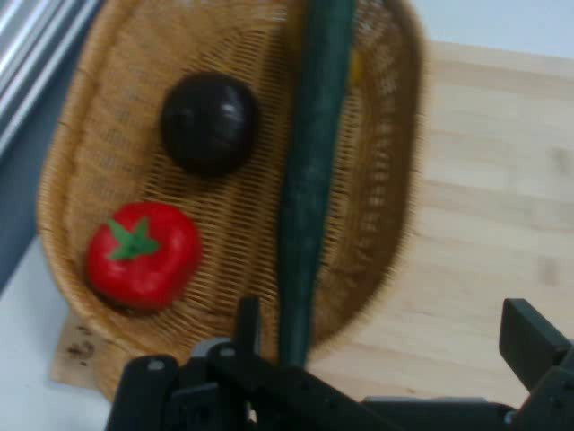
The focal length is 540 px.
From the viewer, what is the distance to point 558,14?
20.20 inches

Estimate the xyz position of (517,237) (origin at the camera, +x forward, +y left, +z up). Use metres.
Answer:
(0.435, -0.182, -0.018)

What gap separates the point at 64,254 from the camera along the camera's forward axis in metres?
0.373

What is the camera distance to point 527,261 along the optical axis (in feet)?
1.405

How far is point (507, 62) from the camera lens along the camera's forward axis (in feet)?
1.614

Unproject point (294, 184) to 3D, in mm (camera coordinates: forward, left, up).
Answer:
(357, -5, 20)

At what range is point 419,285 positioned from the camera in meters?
0.424

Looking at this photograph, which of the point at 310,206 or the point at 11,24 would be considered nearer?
the point at 310,206

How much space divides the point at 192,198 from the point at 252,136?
0.249ft

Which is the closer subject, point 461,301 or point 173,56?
point 461,301

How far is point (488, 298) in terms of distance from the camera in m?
0.419

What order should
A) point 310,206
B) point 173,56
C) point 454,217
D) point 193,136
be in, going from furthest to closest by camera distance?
point 173,56, point 454,217, point 193,136, point 310,206

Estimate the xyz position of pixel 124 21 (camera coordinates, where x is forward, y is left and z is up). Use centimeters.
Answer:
(44.5, 13.3, 15.7)

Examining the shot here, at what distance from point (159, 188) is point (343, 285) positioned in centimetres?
17.4

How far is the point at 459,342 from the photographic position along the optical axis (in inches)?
16.08

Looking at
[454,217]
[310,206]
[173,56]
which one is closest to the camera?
[310,206]

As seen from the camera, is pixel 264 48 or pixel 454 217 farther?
pixel 264 48

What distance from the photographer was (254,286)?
41.9 cm

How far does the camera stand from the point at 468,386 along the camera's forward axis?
0.397 m

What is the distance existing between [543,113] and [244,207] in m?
0.270

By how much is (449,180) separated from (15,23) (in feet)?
1.325

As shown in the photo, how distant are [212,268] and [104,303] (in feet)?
0.270

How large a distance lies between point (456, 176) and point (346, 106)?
0.111 meters
